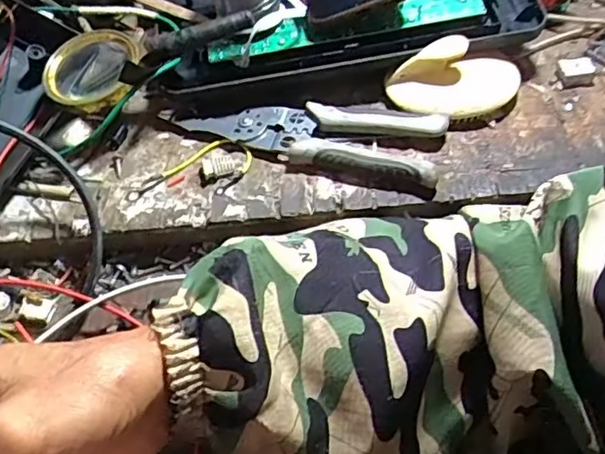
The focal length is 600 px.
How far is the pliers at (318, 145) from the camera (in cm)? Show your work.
Opposite edges: (206, 118), (432, 191)
Real size across the line of sight ≈ 16.9 cm
Size in the image = √((432 − 206)² + (191 − 118)²) = 237 px
Depth = focal length × real size / size in the image = 600 × 16.9 / 237 = 42.8 cm
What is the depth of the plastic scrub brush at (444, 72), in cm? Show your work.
Opposite edges: (392, 72), (516, 95)
Real size across the line of sight ≈ 9.0 cm
Size in the image = √((516 − 392)² + (95 − 72)²) = 126 px
Depth = focal length × real size / size in the image = 600 × 9.0 / 126 = 42.9 cm
